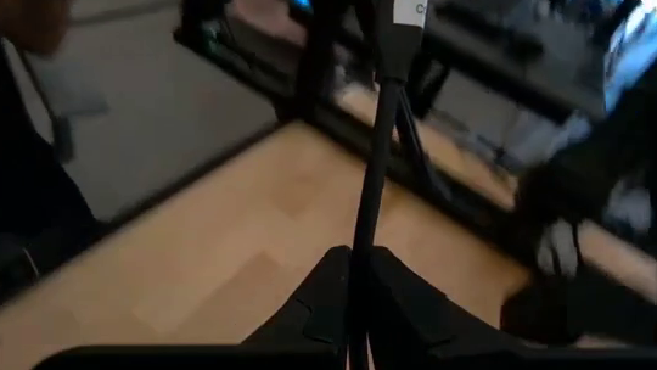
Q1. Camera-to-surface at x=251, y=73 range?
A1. 66.3cm

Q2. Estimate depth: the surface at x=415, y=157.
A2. 59.3cm

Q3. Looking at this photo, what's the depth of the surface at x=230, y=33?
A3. 72.0cm

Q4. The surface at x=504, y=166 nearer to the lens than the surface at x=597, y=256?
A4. nope

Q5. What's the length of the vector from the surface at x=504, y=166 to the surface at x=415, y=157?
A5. 20.4cm

